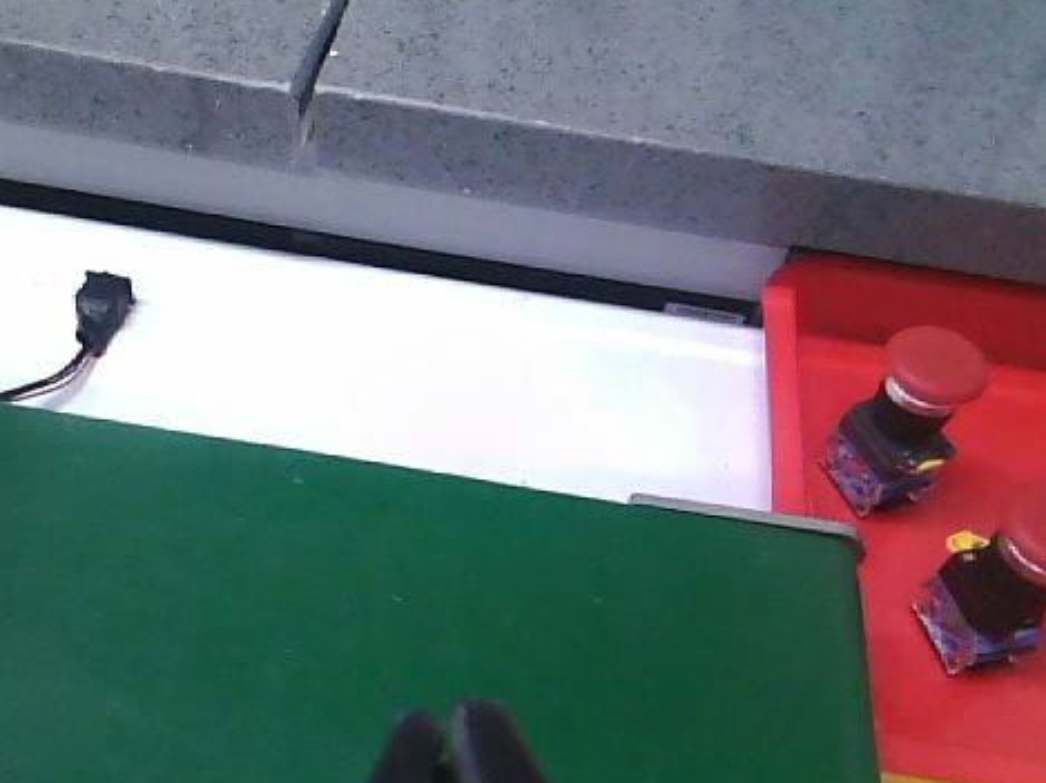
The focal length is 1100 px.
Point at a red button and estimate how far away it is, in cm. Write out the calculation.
Pixel: (933, 362)
Edge pixels: (888, 366), (986, 366)
Apparent size = 986 − 888 = 98 px
True size ≈ 3.5 cm
Depth = focal length × true size ÷ apparent size = 1100 × 3.5 ÷ 98 = 39.3 cm
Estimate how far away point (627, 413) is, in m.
0.49
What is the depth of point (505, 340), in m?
0.51
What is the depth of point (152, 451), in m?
0.36
